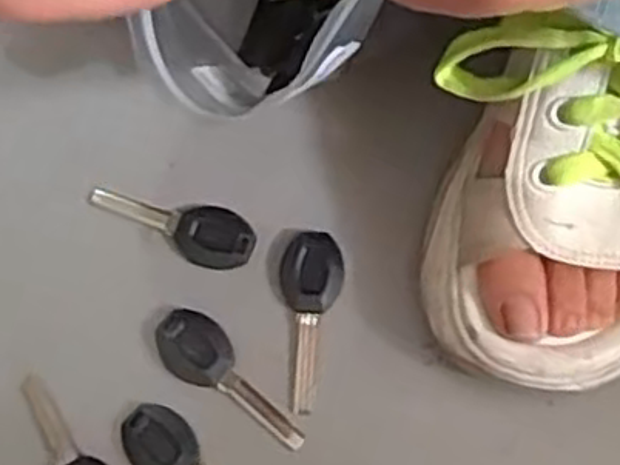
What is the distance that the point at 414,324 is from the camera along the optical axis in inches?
15.86

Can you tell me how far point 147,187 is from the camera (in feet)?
1.356

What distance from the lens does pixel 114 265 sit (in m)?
0.405

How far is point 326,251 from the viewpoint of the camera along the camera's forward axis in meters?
0.395

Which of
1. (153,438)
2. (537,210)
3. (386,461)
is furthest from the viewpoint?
(386,461)

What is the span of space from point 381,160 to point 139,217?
10.7 cm

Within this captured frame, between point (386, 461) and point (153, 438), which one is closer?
point (153, 438)

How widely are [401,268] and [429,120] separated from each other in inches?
2.58

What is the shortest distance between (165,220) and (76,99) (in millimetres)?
74

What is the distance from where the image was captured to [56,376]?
39.0 cm

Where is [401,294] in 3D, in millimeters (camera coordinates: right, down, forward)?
(39, 26, 407)

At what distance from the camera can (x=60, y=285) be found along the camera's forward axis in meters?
0.406

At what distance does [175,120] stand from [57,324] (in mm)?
101

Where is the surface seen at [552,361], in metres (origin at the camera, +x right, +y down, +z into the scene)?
(0.088, 0.047, 0.350)

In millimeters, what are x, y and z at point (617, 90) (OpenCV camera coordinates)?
(104, -48, 326)

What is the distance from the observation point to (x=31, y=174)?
421 mm

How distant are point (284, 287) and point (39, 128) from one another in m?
0.135

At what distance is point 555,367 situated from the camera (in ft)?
1.149

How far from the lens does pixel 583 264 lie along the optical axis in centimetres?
34.3

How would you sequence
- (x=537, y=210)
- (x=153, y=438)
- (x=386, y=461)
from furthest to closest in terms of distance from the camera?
(x=386, y=461) > (x=153, y=438) > (x=537, y=210)

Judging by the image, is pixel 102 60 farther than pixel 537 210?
Yes

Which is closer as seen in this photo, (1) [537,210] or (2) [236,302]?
(1) [537,210]

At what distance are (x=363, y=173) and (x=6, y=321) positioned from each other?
6.54 inches
